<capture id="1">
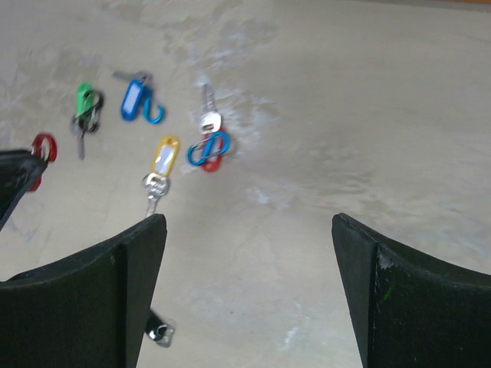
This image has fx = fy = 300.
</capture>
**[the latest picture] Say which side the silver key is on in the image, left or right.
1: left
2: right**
1: left

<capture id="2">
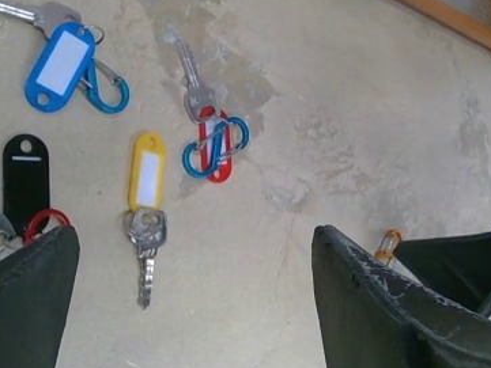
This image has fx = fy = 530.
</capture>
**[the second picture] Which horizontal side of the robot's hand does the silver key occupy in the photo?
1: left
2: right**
1: left

